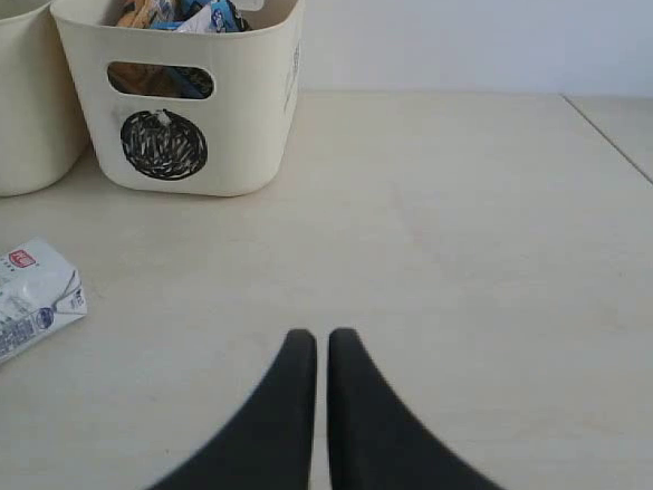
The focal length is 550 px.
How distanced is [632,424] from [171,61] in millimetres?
369

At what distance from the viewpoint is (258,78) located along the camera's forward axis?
0.40 meters

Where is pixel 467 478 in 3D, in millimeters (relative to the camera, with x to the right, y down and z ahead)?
(17, 28, 68)

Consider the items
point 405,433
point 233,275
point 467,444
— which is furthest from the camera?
point 233,275

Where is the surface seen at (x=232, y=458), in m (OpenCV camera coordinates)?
(-0.012, 0.027, 0.071)

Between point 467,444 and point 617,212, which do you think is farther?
point 617,212

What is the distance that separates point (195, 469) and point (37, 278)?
0.32 meters

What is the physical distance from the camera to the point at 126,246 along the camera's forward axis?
1.374ft

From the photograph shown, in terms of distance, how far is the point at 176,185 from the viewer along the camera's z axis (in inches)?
18.14

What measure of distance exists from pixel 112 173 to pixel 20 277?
0.15 m

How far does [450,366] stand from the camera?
344 millimetres

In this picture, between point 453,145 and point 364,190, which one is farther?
point 453,145

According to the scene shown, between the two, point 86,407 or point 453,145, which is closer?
point 86,407

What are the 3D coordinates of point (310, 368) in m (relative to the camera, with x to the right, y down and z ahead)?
(-0.003, 0.022, 0.099)

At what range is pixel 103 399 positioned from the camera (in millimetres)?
314

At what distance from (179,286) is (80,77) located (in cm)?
17.4

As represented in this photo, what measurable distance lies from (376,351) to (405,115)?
1.162 ft

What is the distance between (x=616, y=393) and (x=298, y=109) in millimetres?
430

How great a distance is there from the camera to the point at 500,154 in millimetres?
562

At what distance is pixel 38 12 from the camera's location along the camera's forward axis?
393mm

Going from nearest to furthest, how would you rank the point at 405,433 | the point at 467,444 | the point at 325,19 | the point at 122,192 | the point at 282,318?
the point at 405,433
the point at 467,444
the point at 282,318
the point at 122,192
the point at 325,19

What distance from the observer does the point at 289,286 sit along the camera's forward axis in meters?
0.39

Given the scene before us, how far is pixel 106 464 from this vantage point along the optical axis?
285mm
